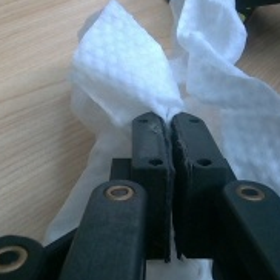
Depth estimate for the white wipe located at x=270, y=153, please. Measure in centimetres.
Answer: 10.5cm, roughly.
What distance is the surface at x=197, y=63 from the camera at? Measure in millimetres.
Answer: I'd estimate 131mm.
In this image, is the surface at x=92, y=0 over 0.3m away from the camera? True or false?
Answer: false
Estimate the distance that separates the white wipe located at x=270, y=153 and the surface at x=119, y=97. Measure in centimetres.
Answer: About 5.2cm apart.
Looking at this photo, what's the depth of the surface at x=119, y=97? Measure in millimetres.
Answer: The camera is 113mm from the surface at x=119, y=97.
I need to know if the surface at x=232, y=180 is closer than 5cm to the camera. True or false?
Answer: false
